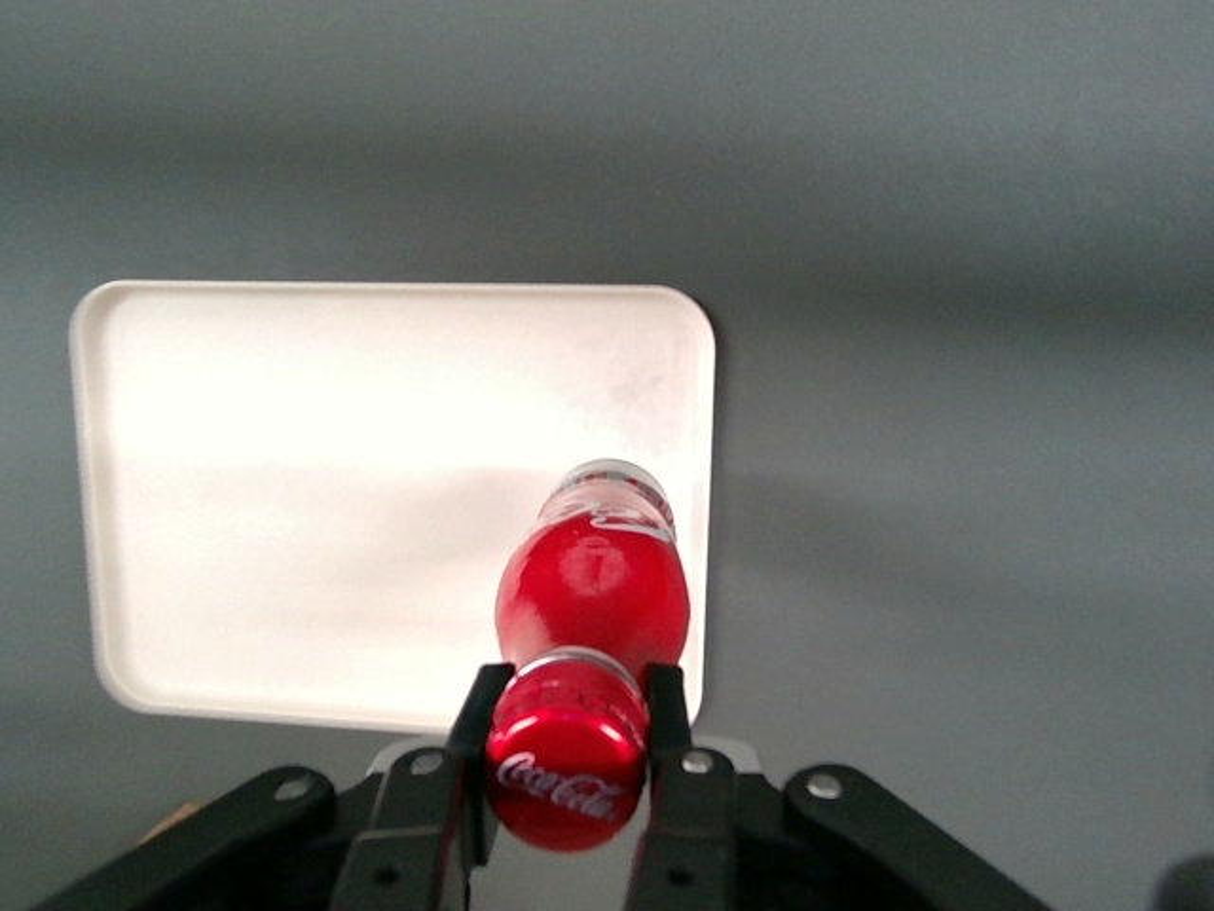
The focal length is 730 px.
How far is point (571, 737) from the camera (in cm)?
11.4
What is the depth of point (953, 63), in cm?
37.7
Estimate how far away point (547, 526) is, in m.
0.187
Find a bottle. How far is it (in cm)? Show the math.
Location: (592, 593)
Edges: (501, 648), (676, 661)
Span in the image = √((676 − 501)² + (661 − 648)²) = 175 px
Physical span ≈ 3.9 cm
Depth = focal length × physical span ÷ span in the image = 730 × 3.9 ÷ 175 = 16.3 cm
